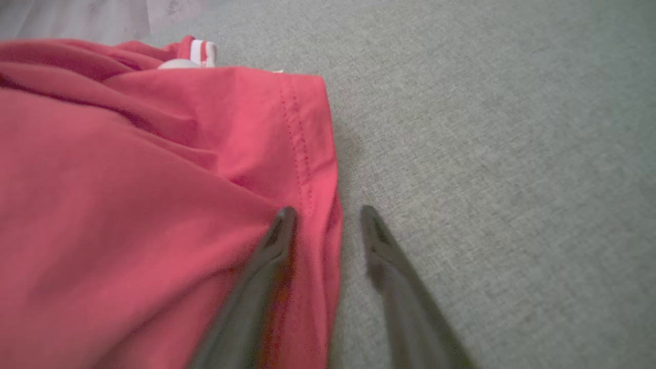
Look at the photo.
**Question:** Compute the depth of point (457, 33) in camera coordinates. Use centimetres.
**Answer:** 13.0 centimetres

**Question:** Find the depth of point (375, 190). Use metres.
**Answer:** 0.098 metres

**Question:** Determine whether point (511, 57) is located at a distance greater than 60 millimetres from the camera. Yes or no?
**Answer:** Yes

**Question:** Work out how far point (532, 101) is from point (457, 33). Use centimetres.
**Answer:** 5.5 centimetres

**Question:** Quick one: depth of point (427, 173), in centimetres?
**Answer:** 9.8 centimetres

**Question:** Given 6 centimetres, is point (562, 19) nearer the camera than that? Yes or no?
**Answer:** No

